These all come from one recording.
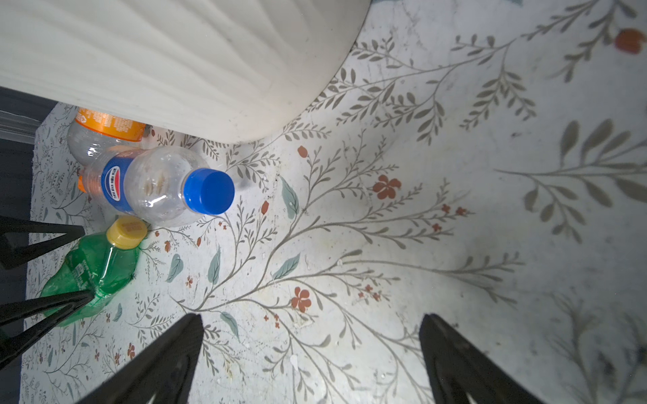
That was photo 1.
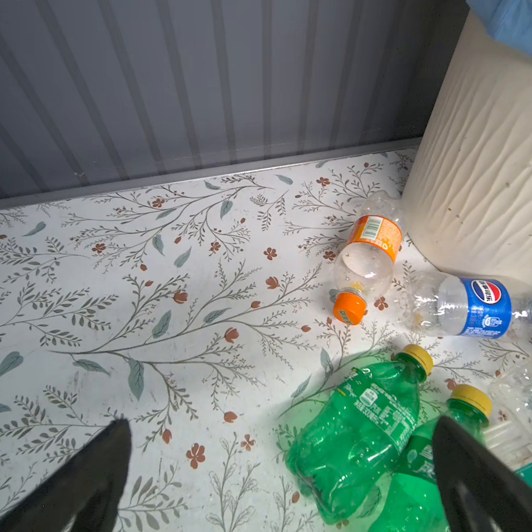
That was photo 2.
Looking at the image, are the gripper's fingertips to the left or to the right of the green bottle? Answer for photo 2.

left

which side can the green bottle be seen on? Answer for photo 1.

left

